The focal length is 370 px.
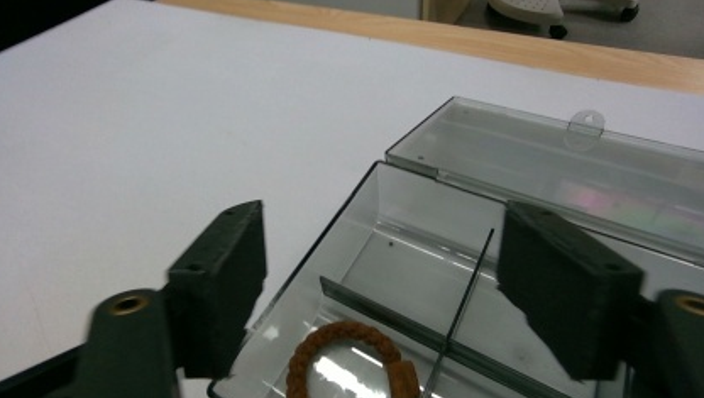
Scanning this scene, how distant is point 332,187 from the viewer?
0.23 metres

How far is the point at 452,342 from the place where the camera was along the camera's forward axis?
153 mm

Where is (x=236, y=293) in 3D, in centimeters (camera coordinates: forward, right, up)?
(7.7, -2.4, -2.0)

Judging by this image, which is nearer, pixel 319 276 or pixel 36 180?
pixel 319 276

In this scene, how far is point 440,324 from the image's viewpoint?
168mm

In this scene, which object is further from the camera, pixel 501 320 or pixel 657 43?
pixel 657 43

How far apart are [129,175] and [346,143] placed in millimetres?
157

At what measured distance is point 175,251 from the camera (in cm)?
21.2

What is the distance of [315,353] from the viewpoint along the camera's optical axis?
0.16 meters

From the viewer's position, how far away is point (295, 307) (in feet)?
0.50

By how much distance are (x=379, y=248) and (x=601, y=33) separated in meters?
1.76

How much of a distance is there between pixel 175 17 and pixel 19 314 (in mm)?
385

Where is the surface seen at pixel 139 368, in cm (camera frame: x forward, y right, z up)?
(5.1, -3.0, -2.4)

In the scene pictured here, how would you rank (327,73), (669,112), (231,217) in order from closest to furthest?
(231,217) < (669,112) < (327,73)

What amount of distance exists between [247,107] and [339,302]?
0.637 feet

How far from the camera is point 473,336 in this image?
0.535 feet

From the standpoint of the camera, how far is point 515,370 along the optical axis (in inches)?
5.70

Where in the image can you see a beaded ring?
[352, 359]
